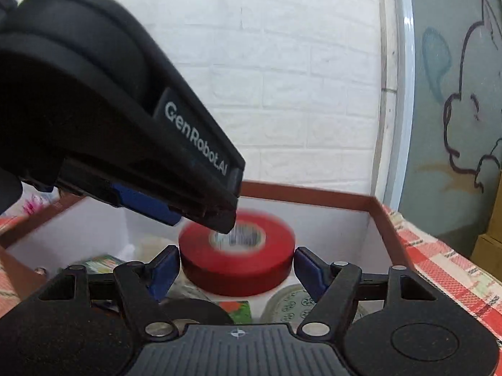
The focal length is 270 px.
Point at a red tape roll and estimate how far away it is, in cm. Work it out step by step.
Pixel: (249, 260)
Endpoints: (182, 264), (294, 244)
Size in the image = √((294 - 182)² + (264 - 244)²) = 114 px
Physical size ≈ 5.3 cm
Distance = focal length · physical size / size in the image = 270 · 5.3 / 114 = 12.6 cm
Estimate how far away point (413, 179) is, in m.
0.602
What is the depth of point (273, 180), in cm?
52.3
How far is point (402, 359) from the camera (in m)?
0.040
